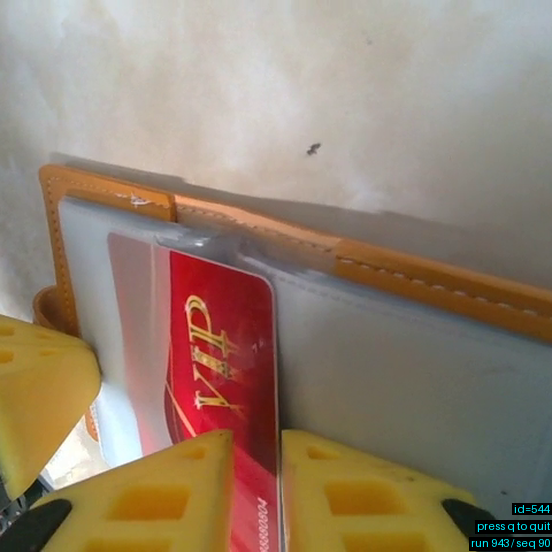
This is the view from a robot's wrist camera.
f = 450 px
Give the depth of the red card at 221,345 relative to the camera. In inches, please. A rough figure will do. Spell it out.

Four inches

